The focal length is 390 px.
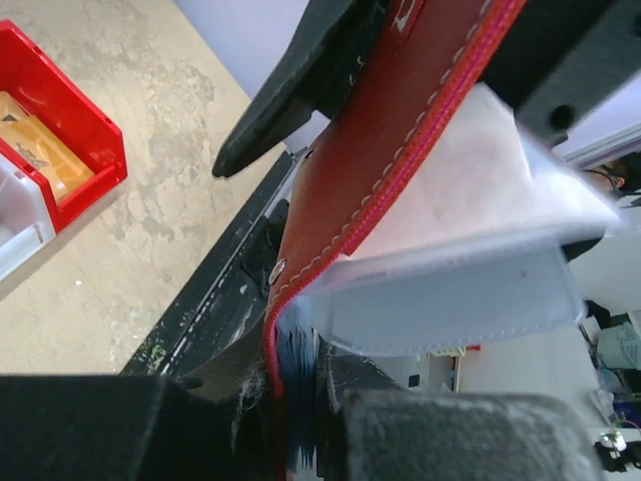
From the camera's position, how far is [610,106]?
688mm

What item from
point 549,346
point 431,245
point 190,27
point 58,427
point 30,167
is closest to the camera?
point 58,427

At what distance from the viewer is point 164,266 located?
20.19 inches

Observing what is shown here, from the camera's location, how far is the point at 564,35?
116mm

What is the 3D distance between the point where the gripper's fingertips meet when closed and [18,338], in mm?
359

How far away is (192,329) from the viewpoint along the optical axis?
511 mm

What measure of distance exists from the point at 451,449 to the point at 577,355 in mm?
3336

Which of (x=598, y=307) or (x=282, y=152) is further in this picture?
(x=598, y=307)

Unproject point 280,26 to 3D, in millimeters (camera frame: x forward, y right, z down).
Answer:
(741, -85, -416)

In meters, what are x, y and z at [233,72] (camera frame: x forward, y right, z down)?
(0.816, -0.193, -0.361)

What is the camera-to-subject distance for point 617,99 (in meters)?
0.678

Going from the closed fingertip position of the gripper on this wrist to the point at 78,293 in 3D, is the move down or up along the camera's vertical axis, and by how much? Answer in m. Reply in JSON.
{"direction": "down", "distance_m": 0.028}

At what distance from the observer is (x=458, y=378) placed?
3221 millimetres

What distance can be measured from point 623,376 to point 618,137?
2.623 metres

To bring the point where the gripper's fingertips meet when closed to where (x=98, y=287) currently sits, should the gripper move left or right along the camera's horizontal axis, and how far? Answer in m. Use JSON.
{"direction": "left", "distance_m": 0.249}

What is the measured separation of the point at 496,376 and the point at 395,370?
8.507 ft

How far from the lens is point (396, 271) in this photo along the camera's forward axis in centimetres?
7.7

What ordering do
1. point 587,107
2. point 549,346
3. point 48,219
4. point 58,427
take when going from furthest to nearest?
point 549,346 > point 48,219 > point 587,107 > point 58,427

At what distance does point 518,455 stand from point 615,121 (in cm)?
87.7

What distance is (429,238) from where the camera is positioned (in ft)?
0.254

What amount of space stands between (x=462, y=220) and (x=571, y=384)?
125.32 inches

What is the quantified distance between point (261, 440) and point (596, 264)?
10.690 feet

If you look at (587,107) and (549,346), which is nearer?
(587,107)

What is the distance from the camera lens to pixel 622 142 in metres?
0.695

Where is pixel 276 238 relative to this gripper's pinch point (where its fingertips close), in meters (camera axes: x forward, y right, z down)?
(0.534, -0.077, -0.034)

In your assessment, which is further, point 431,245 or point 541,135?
point 541,135

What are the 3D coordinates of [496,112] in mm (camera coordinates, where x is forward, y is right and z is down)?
(86, 38, -29)
